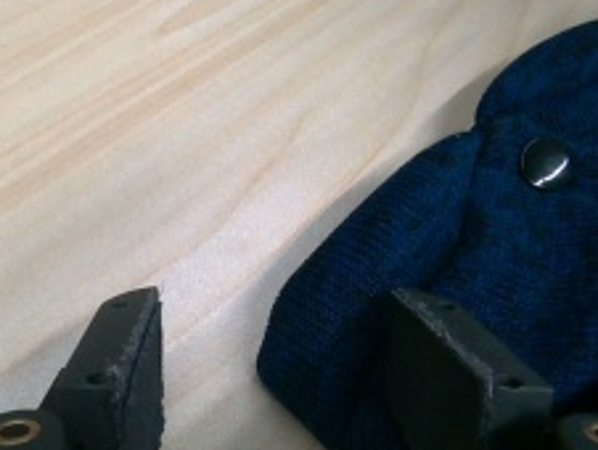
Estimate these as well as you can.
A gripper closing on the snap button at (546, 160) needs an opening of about 1 centimeter.
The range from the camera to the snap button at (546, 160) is 13 centimeters.
